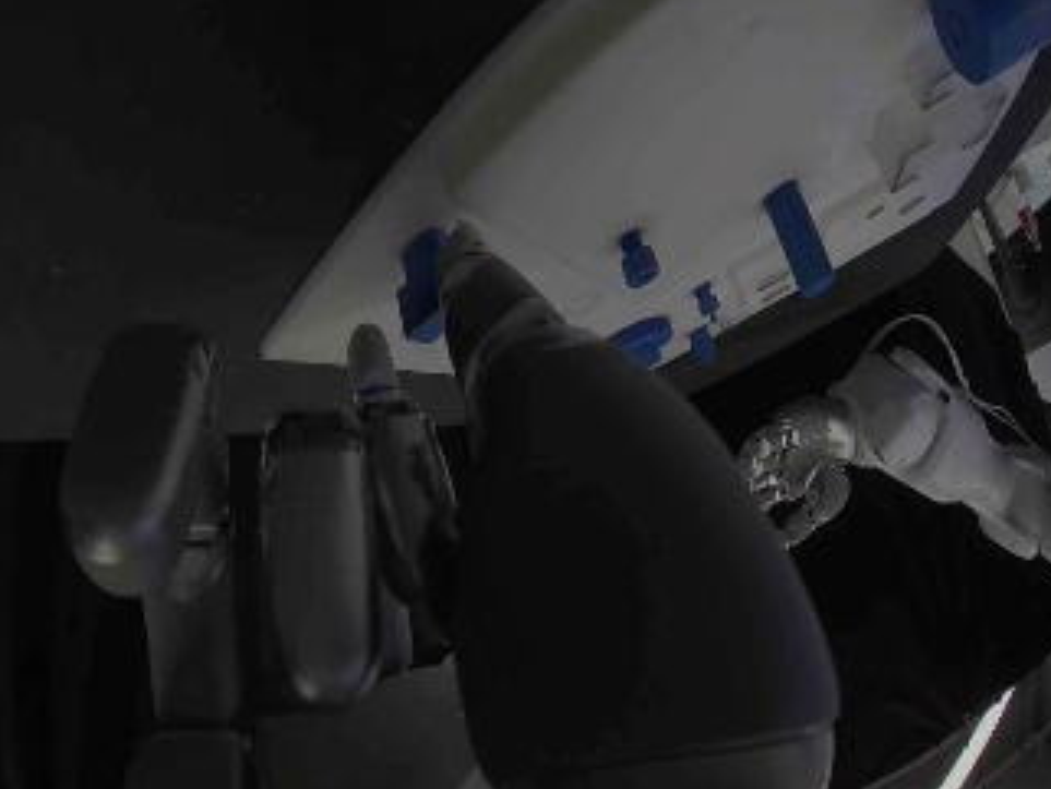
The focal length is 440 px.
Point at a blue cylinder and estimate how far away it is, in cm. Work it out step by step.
Position in the image: (793, 224)
Edge pixels: (779, 189), (821, 292)
Size in pixels = sqrt((821 - 779)**2 + (292 - 189)**2) = 111 px
Physical size ~ 3.7 cm
Distance from the camera = focal length * physical size / size in pixels = 440 * 3.7 / 111 = 14.7 cm
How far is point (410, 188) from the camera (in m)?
0.124
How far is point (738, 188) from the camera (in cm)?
14.3
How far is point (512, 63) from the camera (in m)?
0.098
